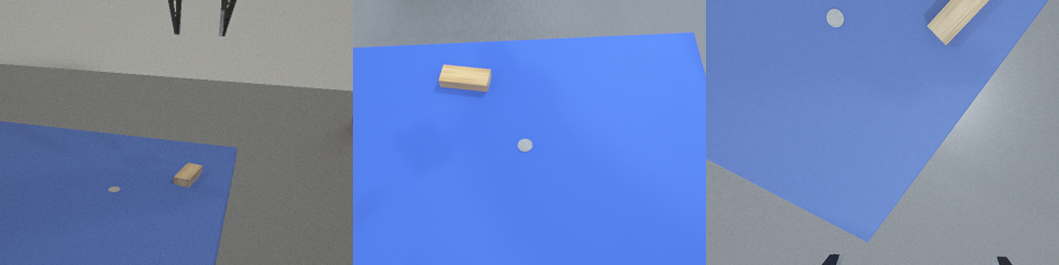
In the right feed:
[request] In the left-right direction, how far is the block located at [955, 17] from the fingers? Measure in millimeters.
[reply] 39 mm right
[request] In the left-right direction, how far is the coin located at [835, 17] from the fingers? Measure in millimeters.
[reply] 102 mm left
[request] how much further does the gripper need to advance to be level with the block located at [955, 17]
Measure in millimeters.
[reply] 260 mm
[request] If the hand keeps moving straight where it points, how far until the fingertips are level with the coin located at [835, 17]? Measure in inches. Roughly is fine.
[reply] 11 in
